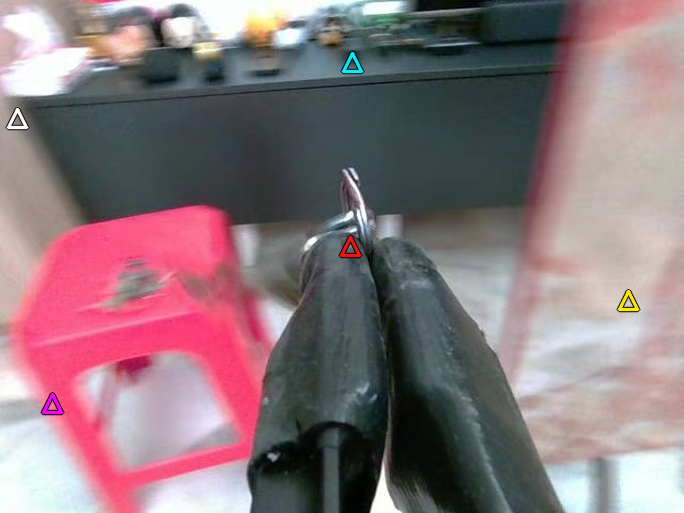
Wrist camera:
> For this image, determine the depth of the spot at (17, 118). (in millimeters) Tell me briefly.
849 mm or so.
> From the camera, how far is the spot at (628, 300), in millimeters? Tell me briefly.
Approximately 347 mm.
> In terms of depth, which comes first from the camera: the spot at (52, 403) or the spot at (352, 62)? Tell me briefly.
Going with the spot at (52, 403).
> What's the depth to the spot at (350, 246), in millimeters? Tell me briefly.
83 mm, roughly.
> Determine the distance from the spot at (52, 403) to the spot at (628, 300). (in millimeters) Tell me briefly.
672 mm
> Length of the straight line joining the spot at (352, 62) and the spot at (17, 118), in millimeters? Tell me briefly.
~673 mm
